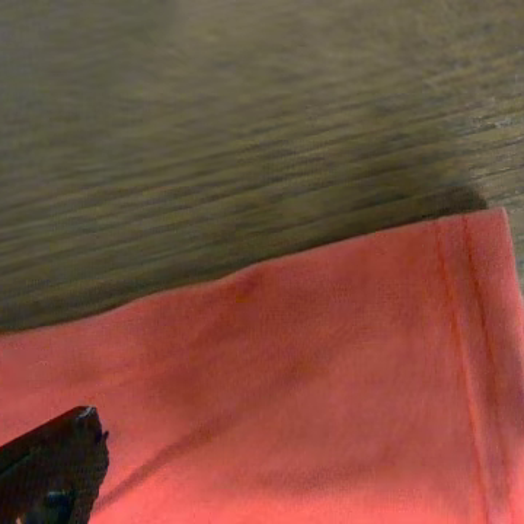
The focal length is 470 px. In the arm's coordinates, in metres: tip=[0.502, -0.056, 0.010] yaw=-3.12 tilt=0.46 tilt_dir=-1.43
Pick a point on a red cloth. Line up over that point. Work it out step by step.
Red cloth: pixel (310, 387)
Going straight down, the gripper lands at: (330, 401)
Offset right in the picture ≈ -0.005 m
Offset up in the picture ≈ 0.003 m
Picture right, in the arm's axes = (cos(yaw), sin(yaw)) = (cos(-3.12), sin(-3.12)) = (-1.000, -0.022)
Picture up, in the arm's axes = (-sin(yaw), cos(yaw)) = (0.022, -1.000)
Move = offset right × picture right + offset up × picture up = -0.005 × (-1.000, -0.022) + 0.003 × (0.022, -1.000) = (0.005, -0.003) m
New position = tip + move = (0.502, -0.056) + (0.005, -0.003) = (0.507, -0.059) m
Distance to move = √(0.005² + (-0.003)²) = 0.006 m
Lined up before moving (within 0.02 m)? 0.006 < 0.02, so yes
